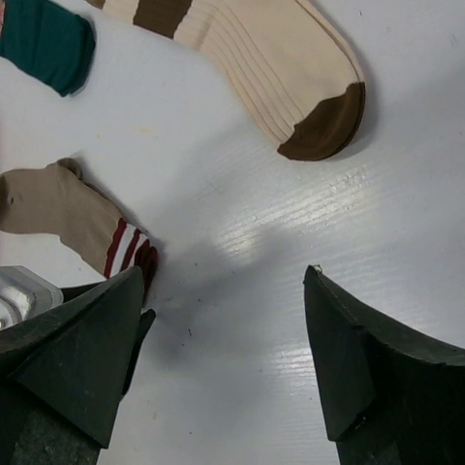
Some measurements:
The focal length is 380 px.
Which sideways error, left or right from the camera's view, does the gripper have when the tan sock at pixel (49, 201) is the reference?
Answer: Right.
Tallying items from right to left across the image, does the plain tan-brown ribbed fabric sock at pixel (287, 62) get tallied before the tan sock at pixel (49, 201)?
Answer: Yes.
